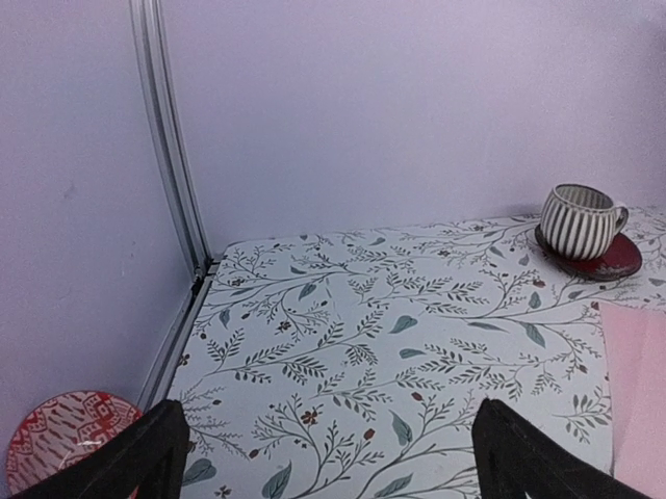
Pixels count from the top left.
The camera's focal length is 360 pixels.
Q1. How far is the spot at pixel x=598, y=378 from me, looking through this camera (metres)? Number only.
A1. 0.230

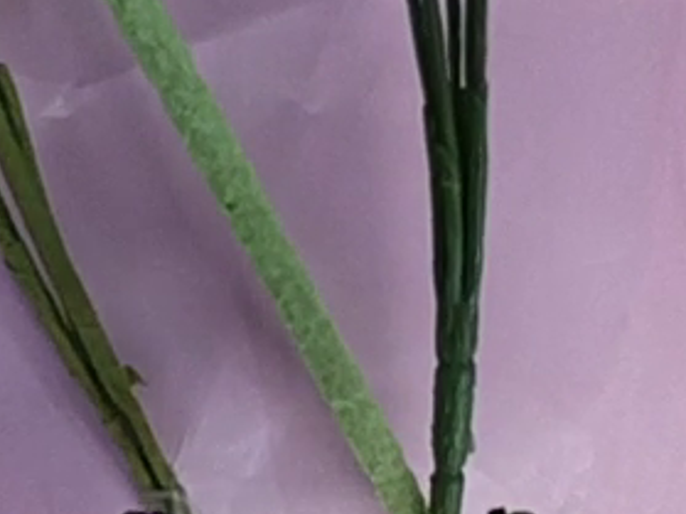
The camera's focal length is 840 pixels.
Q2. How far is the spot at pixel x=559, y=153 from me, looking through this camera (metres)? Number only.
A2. 0.164

